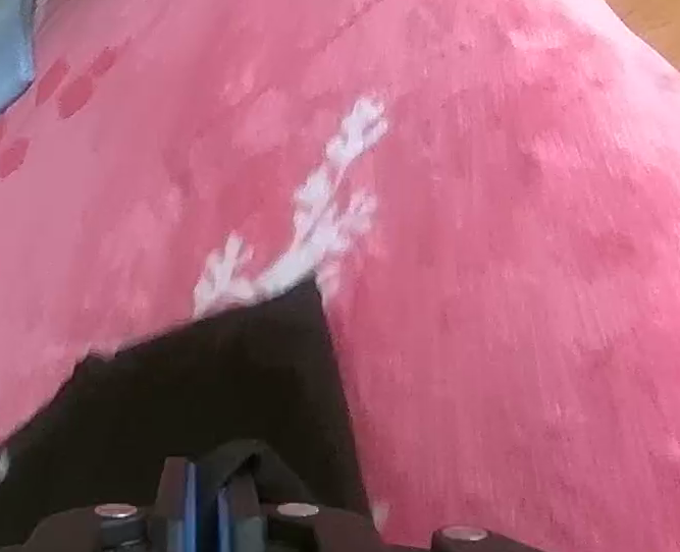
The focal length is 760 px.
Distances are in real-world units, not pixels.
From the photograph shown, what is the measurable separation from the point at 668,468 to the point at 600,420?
2.7 cm

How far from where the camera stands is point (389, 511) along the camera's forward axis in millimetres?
240

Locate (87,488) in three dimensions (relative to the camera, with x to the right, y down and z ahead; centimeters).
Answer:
(-11.2, 9.6, 32.0)

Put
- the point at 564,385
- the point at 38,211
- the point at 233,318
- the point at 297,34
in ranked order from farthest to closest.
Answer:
the point at 38,211, the point at 297,34, the point at 233,318, the point at 564,385

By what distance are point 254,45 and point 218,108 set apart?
0.044 metres

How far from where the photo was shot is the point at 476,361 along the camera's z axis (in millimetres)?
249

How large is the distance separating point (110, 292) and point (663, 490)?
297mm

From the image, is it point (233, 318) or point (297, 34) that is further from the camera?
point (297, 34)

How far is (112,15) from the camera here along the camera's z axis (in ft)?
1.893

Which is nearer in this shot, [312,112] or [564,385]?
[564,385]

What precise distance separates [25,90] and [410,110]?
45.3 centimetres

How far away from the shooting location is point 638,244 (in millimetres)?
237

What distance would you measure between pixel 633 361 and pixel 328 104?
7.60 inches

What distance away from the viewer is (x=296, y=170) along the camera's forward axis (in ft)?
1.128

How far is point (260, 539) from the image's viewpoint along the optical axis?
0.096 meters

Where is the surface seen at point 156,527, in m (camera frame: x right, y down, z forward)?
(-0.024, 0.034, 0.097)

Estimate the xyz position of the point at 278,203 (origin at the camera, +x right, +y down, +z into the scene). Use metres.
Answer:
(-0.027, -0.033, 0.342)

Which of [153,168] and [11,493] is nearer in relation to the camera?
[11,493]

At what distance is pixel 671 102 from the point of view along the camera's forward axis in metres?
0.271

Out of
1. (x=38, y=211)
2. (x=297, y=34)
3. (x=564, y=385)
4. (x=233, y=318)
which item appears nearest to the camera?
(x=564, y=385)

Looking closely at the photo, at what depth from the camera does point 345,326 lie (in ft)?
0.940

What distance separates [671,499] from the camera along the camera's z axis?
0.193m

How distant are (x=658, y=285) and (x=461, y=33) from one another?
0.153 metres
